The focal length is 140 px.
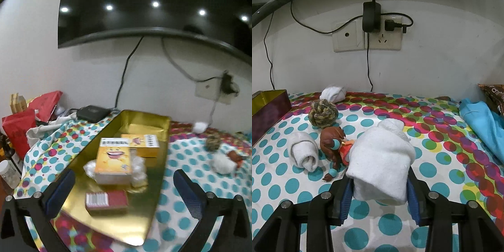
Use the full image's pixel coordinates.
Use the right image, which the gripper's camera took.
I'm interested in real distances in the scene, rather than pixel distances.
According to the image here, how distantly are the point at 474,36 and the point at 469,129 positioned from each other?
0.743 feet

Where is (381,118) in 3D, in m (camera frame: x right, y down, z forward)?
(0.006, -0.014, 0.267)

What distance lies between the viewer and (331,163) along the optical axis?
18.4 cm

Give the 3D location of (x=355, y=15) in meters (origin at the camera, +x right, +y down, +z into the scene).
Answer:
(-0.053, -0.265, 0.248)

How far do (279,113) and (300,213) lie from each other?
308mm

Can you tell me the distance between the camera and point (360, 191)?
96 millimetres

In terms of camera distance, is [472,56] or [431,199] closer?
[431,199]

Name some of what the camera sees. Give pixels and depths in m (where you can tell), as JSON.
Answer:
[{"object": "dotted cloth", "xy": [435, 152], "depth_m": 0.194}, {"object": "brown doll", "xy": [331, 144], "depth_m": 0.137}, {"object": "white rolled towel", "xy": [382, 158], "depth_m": 0.097}, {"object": "rope ball", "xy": [323, 113]}]

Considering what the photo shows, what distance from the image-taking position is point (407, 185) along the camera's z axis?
0.095 metres

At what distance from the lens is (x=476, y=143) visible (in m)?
0.202

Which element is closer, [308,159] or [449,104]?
[308,159]

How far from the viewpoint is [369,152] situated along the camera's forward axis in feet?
0.324

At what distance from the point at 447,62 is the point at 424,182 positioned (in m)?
0.304

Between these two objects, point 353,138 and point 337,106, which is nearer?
point 353,138

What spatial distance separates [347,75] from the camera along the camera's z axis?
355 millimetres

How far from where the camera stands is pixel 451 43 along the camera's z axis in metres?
0.247

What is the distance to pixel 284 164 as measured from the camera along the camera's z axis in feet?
0.587

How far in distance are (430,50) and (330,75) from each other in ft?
0.898
